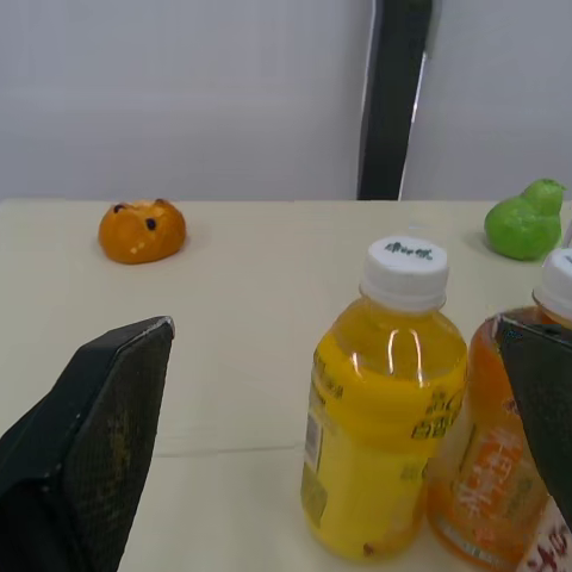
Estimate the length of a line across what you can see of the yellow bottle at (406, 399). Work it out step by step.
Real span ≈ 5.8 cm
Edges: (310, 391), (460, 405)
Apparent span = √((460 - 310)² + (405 - 391)²) = 151 px
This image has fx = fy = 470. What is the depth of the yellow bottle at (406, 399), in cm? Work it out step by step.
Distance from the camera = focal length × real span / apparent span = 470 × 5.8 / 151 = 18.1 cm
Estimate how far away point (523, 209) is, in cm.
48.2
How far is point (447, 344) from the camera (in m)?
0.171
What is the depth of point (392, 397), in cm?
16.6
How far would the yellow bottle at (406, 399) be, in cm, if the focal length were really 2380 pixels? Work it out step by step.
Distance from the camera = focal length × real span / apparent span = 2380 × 5.8 / 151 = 91.4 cm
